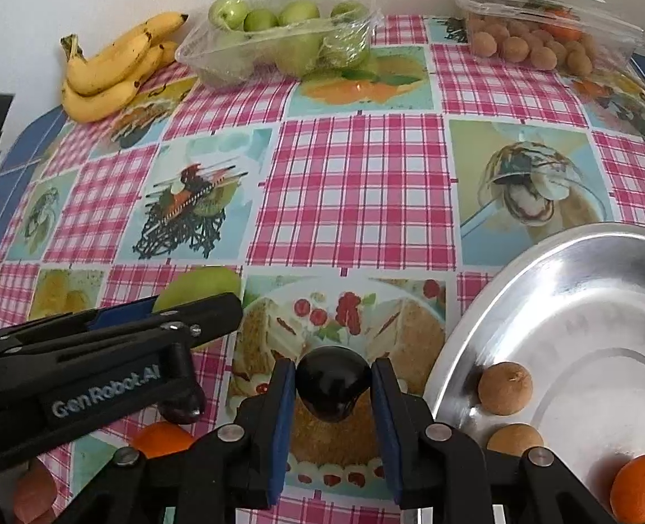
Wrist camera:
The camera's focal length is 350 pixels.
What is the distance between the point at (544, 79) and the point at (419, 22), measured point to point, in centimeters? 15.7 centimeters
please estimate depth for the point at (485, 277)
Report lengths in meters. 0.173 meters
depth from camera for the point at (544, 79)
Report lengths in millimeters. 231 millimeters
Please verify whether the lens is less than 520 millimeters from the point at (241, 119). Yes
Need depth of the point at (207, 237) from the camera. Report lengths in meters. 0.227 meters
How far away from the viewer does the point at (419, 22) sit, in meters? 0.307 meters
